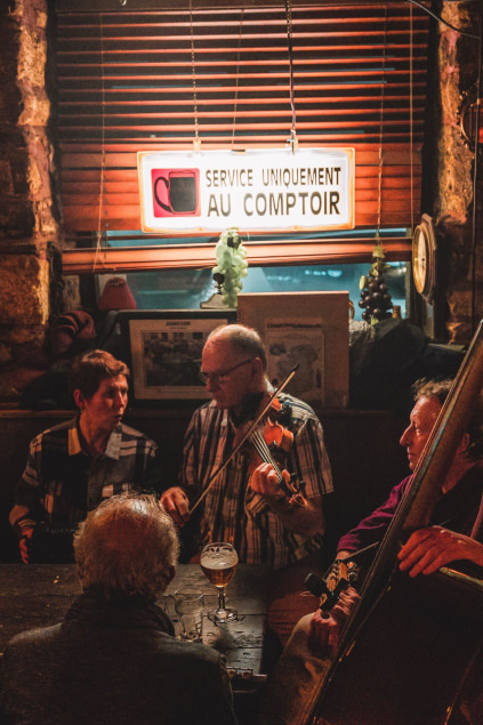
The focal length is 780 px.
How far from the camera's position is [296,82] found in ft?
15.7

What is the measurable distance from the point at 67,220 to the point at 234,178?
1115mm

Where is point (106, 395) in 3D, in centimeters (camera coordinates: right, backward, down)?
(-62, -367, 16)

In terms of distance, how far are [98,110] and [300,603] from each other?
3190 millimetres

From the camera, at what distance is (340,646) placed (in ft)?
6.52

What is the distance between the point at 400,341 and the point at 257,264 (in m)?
1.06

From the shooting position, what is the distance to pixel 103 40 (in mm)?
4797

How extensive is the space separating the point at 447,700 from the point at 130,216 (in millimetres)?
3783

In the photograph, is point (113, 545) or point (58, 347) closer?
point (113, 545)

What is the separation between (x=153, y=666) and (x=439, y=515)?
1.24 metres

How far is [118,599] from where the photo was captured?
204 cm

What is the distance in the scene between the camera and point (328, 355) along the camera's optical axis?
4.33 metres

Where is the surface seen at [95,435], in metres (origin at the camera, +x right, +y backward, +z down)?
(-0.69, -3.72, 0.35)

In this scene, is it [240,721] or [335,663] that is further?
[240,721]

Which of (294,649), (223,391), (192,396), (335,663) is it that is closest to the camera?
(335,663)

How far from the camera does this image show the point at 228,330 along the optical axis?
3.62m

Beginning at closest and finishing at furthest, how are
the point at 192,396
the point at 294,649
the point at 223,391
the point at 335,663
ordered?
the point at 335,663, the point at 294,649, the point at 223,391, the point at 192,396

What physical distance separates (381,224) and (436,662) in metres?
3.45

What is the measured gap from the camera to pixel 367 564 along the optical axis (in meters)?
2.92

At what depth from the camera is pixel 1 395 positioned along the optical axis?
14.9ft

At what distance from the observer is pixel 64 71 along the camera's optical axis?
4841mm

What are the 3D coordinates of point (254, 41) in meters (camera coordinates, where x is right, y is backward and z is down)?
(0.08, -4.75, -1.93)

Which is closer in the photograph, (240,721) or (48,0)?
(240,721)
